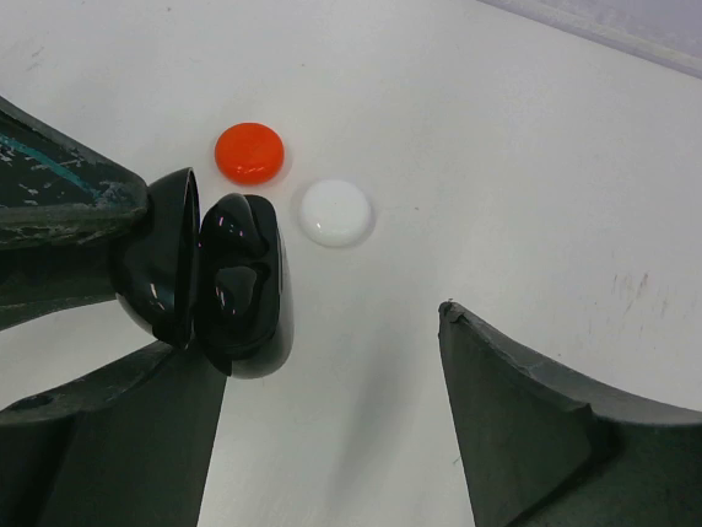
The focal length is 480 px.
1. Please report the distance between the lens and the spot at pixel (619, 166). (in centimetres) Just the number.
38.3
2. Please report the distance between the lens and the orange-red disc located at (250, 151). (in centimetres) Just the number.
33.3
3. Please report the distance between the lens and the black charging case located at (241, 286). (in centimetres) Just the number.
10.6
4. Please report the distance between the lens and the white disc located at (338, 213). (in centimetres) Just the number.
32.2
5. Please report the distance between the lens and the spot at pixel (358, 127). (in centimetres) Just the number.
37.3
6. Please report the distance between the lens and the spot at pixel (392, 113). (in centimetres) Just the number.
38.2
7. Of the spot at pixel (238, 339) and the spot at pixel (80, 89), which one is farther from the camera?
spot at pixel (80, 89)
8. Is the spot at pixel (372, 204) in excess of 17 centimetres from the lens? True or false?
True
